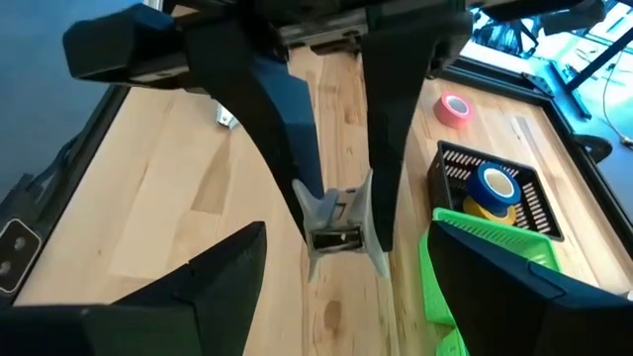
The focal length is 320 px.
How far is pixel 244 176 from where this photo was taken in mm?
358

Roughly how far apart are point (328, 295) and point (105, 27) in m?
0.274

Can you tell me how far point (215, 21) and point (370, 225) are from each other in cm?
8.5

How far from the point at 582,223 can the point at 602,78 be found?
12.091ft

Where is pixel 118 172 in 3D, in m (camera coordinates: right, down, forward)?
(-0.204, -0.006, 0.316)

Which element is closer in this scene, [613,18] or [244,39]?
[244,39]

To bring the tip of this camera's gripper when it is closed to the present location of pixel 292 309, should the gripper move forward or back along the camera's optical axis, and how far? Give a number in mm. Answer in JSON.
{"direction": "forward", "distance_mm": 184}

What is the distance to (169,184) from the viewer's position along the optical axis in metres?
0.326

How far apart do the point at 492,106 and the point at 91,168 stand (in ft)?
2.107

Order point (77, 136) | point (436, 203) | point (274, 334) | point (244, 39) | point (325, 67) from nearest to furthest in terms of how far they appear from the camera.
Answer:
1. point (244, 39)
2. point (274, 334)
3. point (77, 136)
4. point (436, 203)
5. point (325, 67)

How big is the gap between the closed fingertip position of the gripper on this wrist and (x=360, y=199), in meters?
0.012

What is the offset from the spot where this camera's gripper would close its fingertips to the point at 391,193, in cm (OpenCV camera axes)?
(1.3, -1.3, 0.3)

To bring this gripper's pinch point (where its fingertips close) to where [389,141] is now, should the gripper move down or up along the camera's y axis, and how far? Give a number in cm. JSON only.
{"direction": "up", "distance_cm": 3.1}

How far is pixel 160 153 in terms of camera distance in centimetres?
34.3

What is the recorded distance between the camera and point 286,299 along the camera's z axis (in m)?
0.297

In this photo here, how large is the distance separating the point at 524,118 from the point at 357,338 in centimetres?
55.8

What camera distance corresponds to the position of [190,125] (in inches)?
14.78

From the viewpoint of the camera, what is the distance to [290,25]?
4.46 inches

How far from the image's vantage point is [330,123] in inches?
17.74

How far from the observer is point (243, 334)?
0.278ft

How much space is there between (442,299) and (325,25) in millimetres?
274

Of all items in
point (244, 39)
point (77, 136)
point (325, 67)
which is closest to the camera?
point (244, 39)

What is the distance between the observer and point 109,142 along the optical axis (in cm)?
33.2

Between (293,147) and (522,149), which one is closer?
(293,147)

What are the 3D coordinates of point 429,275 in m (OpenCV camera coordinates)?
(0.112, 0.102, 0.333)

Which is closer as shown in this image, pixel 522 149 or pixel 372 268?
pixel 372 268

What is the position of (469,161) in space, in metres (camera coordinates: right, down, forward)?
(0.198, -0.022, 0.431)
